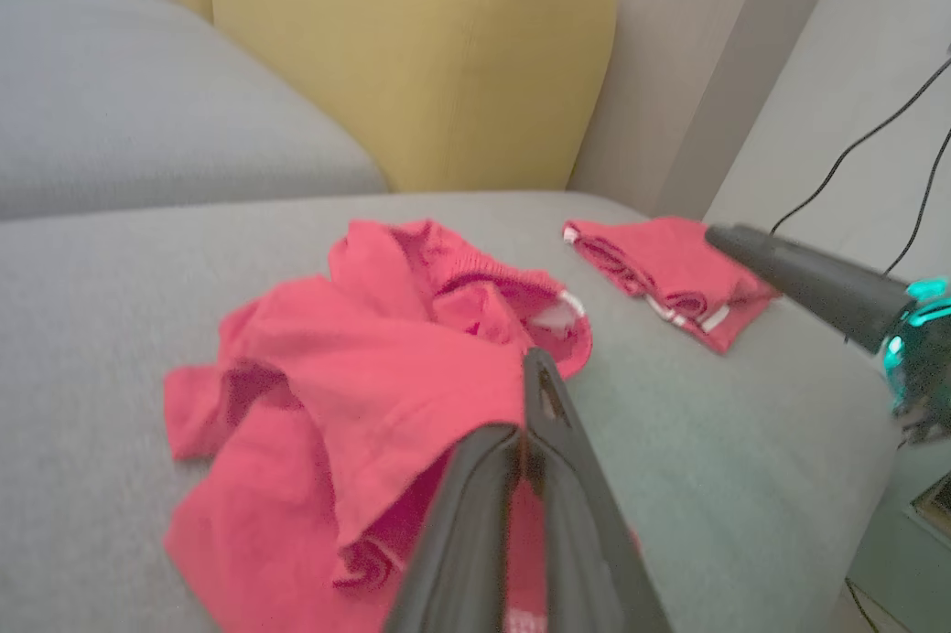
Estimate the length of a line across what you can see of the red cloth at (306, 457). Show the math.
Actual size ≈ 20.3 cm
Opposite edges: (198, 598), (471, 246)
Size in the image = sqrt((471 - 198)^2 + (598 - 246)^2) = 445 px
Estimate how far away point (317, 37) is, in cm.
77.1
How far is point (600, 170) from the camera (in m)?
0.797
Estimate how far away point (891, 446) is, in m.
0.378
